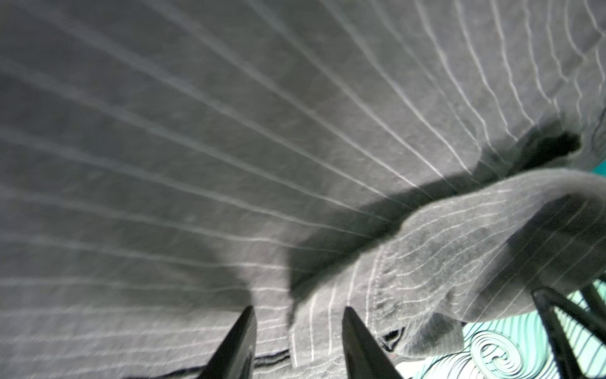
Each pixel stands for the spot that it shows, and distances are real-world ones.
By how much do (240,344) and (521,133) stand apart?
7.49 inches

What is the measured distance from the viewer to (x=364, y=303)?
0.418 ft

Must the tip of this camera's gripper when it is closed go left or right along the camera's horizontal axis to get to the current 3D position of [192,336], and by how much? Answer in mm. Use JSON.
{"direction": "left", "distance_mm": 48}

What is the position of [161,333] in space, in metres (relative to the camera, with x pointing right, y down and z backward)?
(-0.057, 0.054, -0.089)

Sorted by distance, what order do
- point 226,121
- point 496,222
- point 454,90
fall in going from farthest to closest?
point 496,222
point 454,90
point 226,121

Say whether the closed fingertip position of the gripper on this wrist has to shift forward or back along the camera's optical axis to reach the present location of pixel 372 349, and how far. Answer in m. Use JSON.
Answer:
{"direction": "back", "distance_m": 0.026}

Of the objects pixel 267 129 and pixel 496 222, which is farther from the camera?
pixel 496 222

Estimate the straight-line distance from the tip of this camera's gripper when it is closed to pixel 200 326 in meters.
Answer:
0.04

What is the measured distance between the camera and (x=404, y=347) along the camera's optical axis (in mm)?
228

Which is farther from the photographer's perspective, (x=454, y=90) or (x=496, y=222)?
(x=496, y=222)

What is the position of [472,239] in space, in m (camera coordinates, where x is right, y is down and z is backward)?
(0.132, 0.032, -0.162)

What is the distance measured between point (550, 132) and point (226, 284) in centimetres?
23.4

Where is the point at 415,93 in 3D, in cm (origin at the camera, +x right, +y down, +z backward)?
(4.3, -3.5, -7.8)

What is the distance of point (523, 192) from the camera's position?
14.9 cm

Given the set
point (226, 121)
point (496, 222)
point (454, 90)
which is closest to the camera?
point (226, 121)

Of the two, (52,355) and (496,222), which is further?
(496,222)

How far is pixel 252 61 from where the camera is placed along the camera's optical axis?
0.180 feet

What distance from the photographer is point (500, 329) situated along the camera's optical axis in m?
0.58

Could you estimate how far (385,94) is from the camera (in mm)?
74

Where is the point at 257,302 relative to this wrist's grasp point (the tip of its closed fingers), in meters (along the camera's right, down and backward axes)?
(-0.020, -0.001, -0.012)

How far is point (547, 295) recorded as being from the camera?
0.18 m

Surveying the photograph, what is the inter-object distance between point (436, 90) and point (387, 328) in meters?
0.14

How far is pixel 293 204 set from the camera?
0.09 metres

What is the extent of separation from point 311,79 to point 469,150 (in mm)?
104

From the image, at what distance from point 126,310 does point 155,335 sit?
0.02 m

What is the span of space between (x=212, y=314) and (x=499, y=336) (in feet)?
2.72

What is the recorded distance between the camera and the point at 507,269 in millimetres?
218
